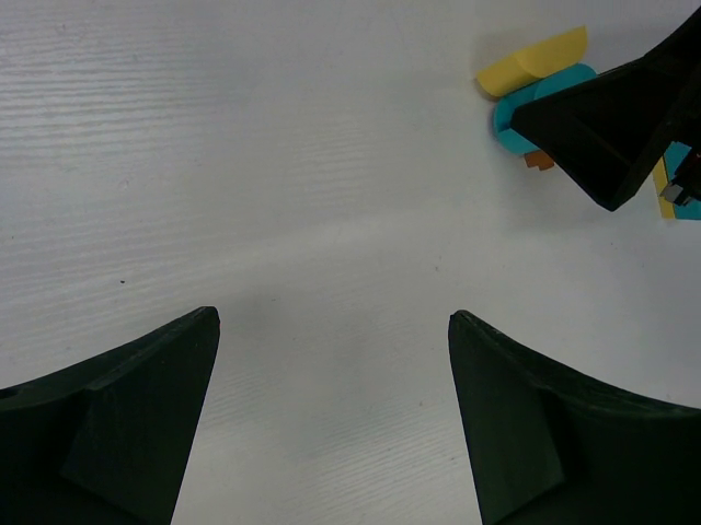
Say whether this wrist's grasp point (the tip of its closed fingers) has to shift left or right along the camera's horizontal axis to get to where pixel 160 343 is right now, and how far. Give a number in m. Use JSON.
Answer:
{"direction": "left", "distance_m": 0.041}

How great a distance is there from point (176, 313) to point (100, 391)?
5.78 inches

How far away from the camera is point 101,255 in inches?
8.04

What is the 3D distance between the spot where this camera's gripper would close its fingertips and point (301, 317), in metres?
0.099

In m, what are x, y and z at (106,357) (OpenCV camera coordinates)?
(-0.055, 0.020, 0.098)

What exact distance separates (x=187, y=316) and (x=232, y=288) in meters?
0.096

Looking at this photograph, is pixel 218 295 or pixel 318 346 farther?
pixel 318 346

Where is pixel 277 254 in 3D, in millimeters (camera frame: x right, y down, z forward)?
(-37, -8, 235)

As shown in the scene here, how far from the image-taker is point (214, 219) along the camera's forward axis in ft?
0.723

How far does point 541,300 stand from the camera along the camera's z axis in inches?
12.17

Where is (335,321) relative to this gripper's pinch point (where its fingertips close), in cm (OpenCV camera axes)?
(-0.1, 1.4, 10.4)

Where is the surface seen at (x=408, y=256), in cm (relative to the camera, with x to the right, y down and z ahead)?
(3.8, -0.8, 26.4)

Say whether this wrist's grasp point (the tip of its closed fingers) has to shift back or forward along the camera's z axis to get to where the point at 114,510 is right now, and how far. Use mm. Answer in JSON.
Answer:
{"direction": "back", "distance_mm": 64}

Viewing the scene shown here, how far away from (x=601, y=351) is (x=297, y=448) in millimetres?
253

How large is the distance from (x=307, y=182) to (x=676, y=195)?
17.7 centimetres

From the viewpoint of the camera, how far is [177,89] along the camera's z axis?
8.09 inches

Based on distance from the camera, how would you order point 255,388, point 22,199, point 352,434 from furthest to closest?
point 352,434
point 255,388
point 22,199

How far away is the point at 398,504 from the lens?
0.291 meters

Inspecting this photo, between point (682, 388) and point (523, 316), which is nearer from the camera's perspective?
point (523, 316)

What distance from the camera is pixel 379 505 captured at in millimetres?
285

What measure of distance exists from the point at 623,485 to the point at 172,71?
227 mm

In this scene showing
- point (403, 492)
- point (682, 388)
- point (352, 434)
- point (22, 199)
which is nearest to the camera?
point (22, 199)

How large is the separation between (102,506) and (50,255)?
155 mm

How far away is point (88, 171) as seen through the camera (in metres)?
0.197

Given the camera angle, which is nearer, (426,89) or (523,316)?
(426,89)

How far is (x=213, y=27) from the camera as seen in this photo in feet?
0.679

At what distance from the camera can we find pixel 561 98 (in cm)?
20.9
